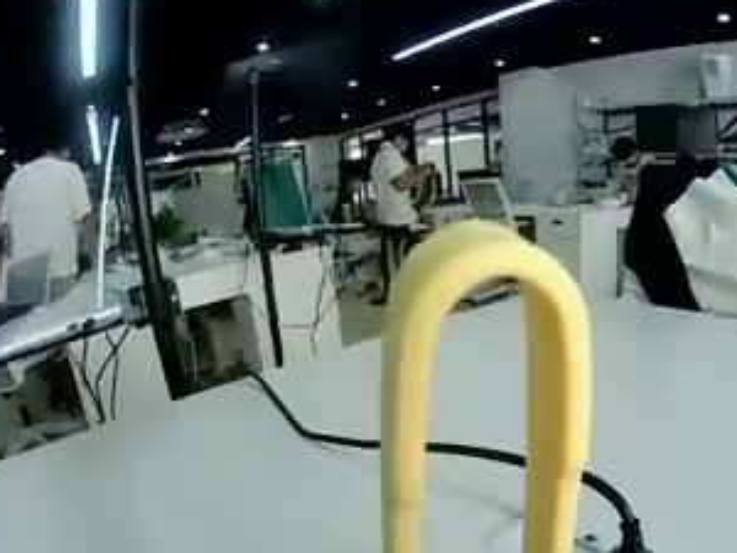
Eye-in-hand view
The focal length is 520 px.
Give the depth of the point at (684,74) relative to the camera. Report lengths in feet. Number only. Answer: 13.8
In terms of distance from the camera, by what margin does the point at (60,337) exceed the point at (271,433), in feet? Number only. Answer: 0.3
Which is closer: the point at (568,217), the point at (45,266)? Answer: point at (45,266)
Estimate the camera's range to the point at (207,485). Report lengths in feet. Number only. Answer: 1.2
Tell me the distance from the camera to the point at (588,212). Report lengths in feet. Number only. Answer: 10.0
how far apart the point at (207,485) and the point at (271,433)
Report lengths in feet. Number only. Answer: 0.3
